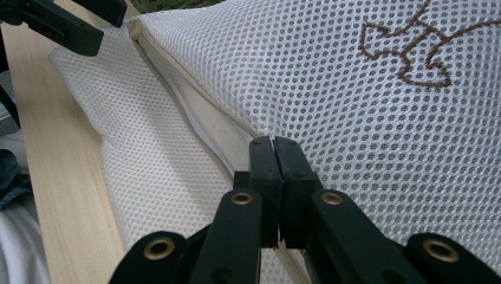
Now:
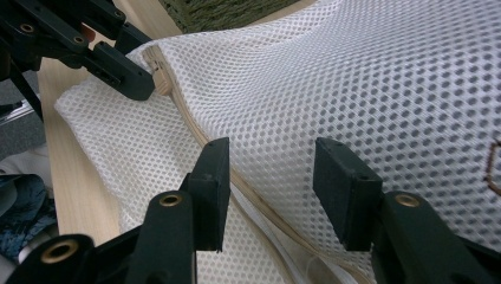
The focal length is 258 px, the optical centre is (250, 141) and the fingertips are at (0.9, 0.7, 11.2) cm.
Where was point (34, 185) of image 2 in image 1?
[7, 161]
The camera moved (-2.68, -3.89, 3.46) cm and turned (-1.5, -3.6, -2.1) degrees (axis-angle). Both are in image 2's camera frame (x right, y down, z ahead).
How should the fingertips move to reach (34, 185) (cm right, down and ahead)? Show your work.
In image 1: (7, 161)
Lens distortion: small
Without the rotation = (7, 161) rotated by (1.5, 3.6, 2.1) degrees = (36, 145)
Shift in y = 145 − 185 = -40 px
Pixels from centre = 145 − 141 = 4 px
Depth = (focal length × move down − pixels from centre × move ahead) ÷ shift = (258 × (-3.89) − 4 × 3.46) ÷ (-40) = (-1003.62 − 13.84) ÷ (-40) = -1017.46 ÷ (-40) = 25.4 cm
Right of the camera ≈ -21.5 cm
Down from the camera ≈ 4.3 cm
Offset = (right, down, depth) − fingertips = (-21.5, 4.3, 25.4) − (0.9, 0.7, 11.2) = (-22.4, 3.6, 14.2) cm
Between the fingers? no
